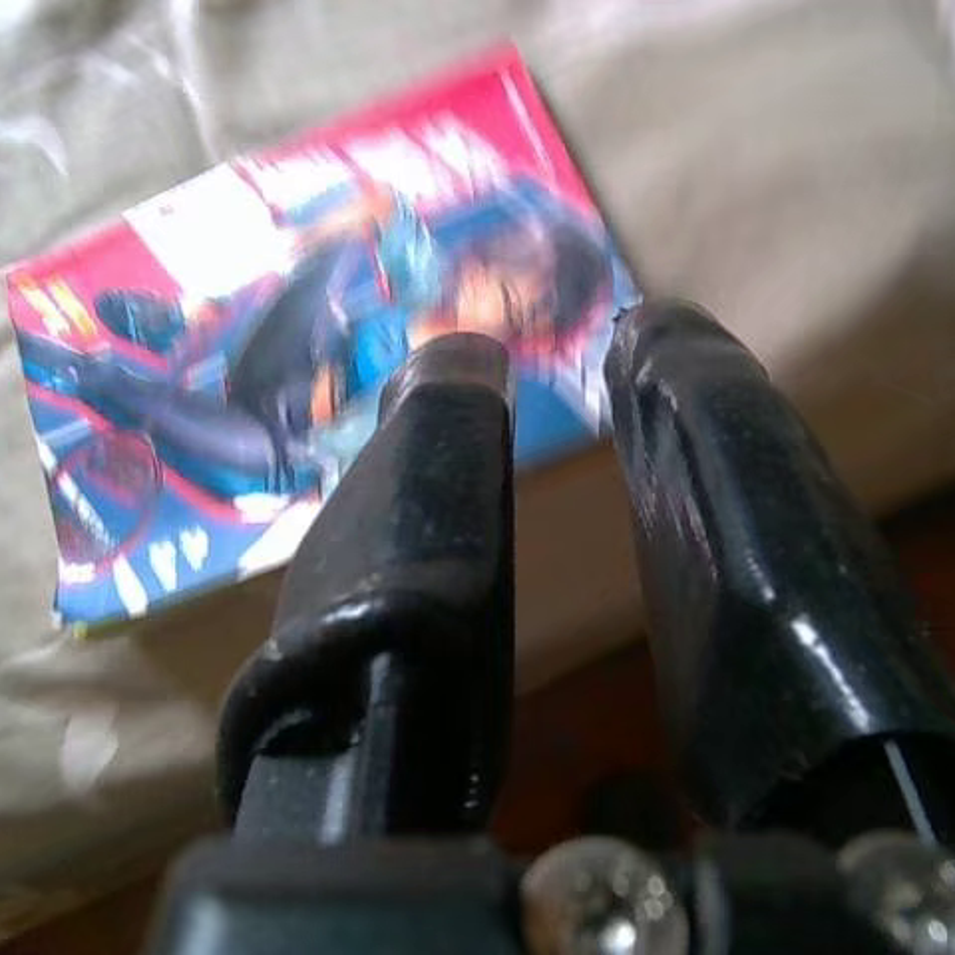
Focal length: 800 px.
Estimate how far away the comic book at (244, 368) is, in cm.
27.8
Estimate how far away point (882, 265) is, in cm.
26.4
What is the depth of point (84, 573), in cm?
26.2
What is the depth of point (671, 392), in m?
0.07
